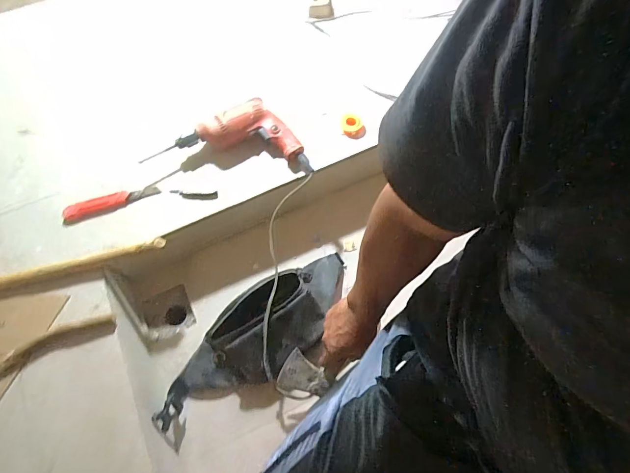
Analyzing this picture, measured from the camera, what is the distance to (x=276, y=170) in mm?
763

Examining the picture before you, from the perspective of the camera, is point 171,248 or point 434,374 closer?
point 434,374

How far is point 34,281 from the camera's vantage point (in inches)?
26.15

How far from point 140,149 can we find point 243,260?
0.498 meters

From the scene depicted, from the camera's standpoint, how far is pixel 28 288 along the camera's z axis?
66.3cm

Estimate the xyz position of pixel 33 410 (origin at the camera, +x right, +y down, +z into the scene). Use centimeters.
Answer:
(-46.7, 28.8, 58.6)

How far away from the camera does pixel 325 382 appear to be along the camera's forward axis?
652 millimetres

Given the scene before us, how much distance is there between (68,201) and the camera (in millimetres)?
793

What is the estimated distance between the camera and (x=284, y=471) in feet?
1.403

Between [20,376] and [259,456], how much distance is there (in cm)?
44.3

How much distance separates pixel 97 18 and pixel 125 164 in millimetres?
368

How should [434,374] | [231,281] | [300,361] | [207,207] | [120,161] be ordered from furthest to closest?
[120,161], [231,281], [207,207], [300,361], [434,374]

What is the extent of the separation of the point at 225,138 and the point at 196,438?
601 millimetres

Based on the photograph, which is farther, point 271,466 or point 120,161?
point 120,161

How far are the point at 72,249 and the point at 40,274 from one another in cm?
6.8

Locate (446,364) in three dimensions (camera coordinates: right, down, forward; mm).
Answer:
(149, 145, 400)

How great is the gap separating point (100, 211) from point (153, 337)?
0.935ft

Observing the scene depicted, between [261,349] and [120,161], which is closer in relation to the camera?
[261,349]

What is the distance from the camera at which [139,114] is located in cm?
100.2

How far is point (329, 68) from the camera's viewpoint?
967 millimetres

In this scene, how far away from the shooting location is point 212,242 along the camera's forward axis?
0.771 meters

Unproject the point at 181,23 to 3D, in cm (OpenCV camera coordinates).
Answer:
(-37.8, -60.2, 100.1)

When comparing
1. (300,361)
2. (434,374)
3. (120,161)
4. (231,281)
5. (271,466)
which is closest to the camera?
(434,374)
